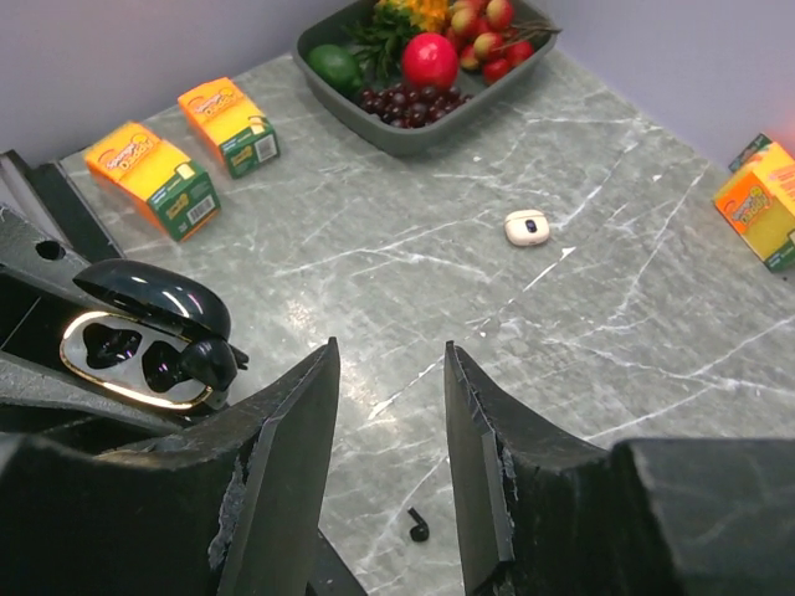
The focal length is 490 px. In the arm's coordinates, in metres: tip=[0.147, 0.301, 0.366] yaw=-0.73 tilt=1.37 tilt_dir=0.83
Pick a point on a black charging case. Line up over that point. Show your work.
Black charging case: pixel (162, 353)
Where the gripper would land: (385, 491)
Gap right in the picture ≈ -0.076 m
Gap up in the picture ≈ 0.005 m
Picture right, in the arm's axes = (cos(yaw), sin(yaw)) = (cos(-0.73), sin(-0.73)) = (0.745, -0.667)
Picture up, in the arm's axes = (-sin(yaw), cos(yaw)) = (0.667, 0.745)
Move = gap right * picture right + gap up * picture up = -0.076 * (0.745, -0.667) + 0.005 * (0.667, 0.745) = (-0.053, 0.054) m
Target = tip + move = (0.147, 0.301) + (-0.053, 0.054) = (0.094, 0.355) m
Length of the move = sqrt((-0.053)^2 + 0.054^2) = 0.076 m
Lined up before the move (within 0.02 m)? 0.076 >= 0.02, so no
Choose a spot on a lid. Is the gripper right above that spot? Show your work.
Lid: pixel (155, 294)
Where the gripper would land: (385, 491)
Gap right in the picture ≈ -0.073 m
Gap up in the picture ≈ 0.017 m
Picture right, in the arm's axes = (cos(yaw), sin(yaw)) = (cos(-0.73), sin(-0.73)) = (0.745, -0.667)
Picture up, in the arm's axes = (-sin(yaw), cos(yaw)) = (0.667, 0.745)
Move = gap right * picture right + gap up * picture up = -0.073 * (0.745, -0.667) + 0.017 * (0.667, 0.745) = (-0.043, 0.061) m
Target = tip + move = (0.147, 0.301) + (-0.043, 0.061) = (0.104, 0.362) m
Length of the move = sqrt((-0.043)^2 + 0.061^2) = 0.075 m
Lined up (within 0.02 m)? 0.075 >= 0.02, so no
